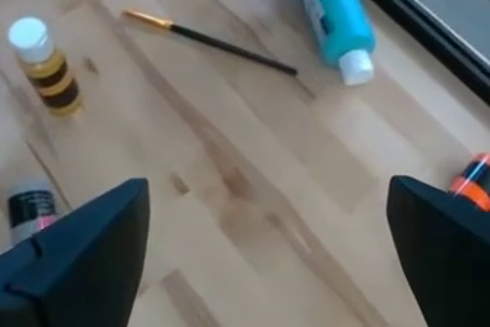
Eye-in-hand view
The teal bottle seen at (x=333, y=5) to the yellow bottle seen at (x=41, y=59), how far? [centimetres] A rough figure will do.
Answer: Around 26 centimetres.
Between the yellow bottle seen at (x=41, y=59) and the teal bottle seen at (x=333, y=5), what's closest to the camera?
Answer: That's the yellow bottle.
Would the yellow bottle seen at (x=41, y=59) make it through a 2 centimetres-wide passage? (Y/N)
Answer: N
